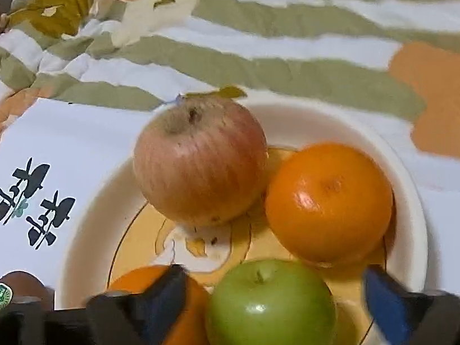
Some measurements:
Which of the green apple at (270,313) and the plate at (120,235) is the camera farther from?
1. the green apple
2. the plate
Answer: 2
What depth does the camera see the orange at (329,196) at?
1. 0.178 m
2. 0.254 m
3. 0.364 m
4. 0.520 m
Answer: 1
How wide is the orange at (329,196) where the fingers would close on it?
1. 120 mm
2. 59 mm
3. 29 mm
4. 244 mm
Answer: 2
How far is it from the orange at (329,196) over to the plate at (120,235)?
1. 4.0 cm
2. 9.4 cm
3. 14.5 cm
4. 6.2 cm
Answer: 3
